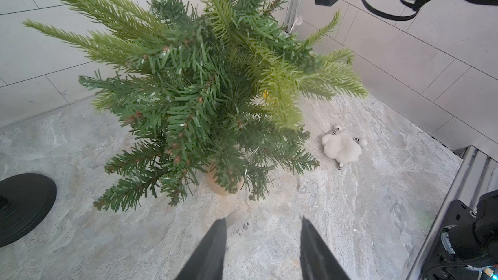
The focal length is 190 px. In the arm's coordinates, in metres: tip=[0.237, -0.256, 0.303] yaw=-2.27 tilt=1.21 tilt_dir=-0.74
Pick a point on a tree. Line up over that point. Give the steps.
Tree: at (208, 87)
Spot straight below the gripper: (241, 278)
Error right in the picture ≈ -0.047 m
Error up in the picture ≈ 0.102 m
Picture right, in the arm's axes = (cos(yaw), sin(yaw)) = (cos(-2.27), sin(-2.27)) = (-0.644, -0.765)
Picture up, in the arm's axes = (-sin(yaw), cos(yaw)) = (0.765, -0.644)
Move = error right × picture right + error up × picture up = -0.047 × (-0.644, -0.765) + 0.102 × (0.765, -0.644) = (0.108, -0.030) m
Goal = tip + move = (0.237, -0.256) + (0.108, -0.030) = (0.345, -0.286) m
Distance to move = √(0.108² + (-0.030)²) = 0.112 m
Lined up to begin with (within 0.02 m)? 0.112 ≥ 0.02, so no
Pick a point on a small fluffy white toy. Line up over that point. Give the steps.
Small fluffy white toy: at (341, 146)
Spot straight below the gripper: (241, 278)
Error right in the picture ≈ 0.224 m
Error up in the picture ≈ 0.235 m
Picture right, in the arm's axes = (cos(yaw), sin(yaw)) = (cos(-2.27), sin(-2.27)) = (-0.644, -0.765)
Picture up, in the arm's axes = (-sin(yaw), cos(yaw)) = (0.765, -0.644)
Move = error right × picture right + error up × picture up = 0.224 × (-0.644, -0.765) + 0.235 × (0.765, -0.644) = (0.036, -0.323) m
Goal = tip + move = (0.237, -0.256) + (0.036, -0.323) = (0.273, -0.579) m
Distance to move = √(0.036² + (-0.323)²) = 0.325 m
Lined up to begin with (within 0.02 m)? 0.325 ≥ 0.02, so no
